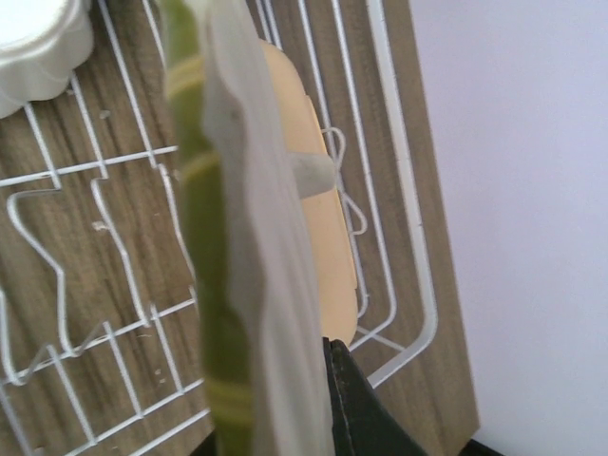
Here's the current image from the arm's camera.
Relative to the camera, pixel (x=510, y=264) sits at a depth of 44.6 centimeters.
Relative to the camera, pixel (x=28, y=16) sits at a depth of 17.8 centimeters.
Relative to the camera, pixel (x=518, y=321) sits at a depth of 46.2 centimeters.
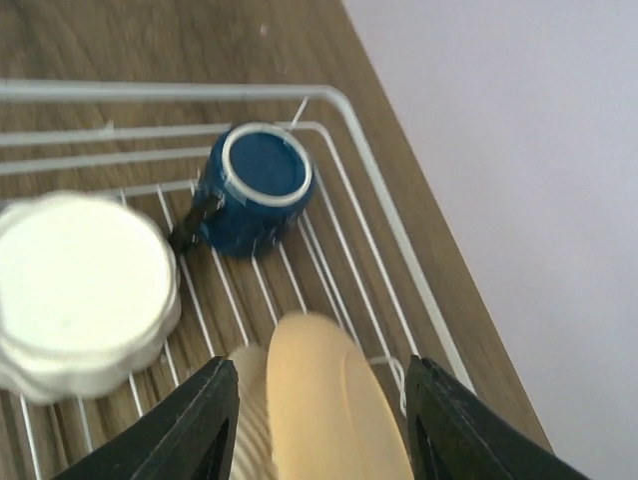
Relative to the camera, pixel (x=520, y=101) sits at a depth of 41.3 centimeters.
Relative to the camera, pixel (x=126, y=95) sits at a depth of 36.6 centimeters.
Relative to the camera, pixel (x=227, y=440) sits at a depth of 8.4 centimeters.
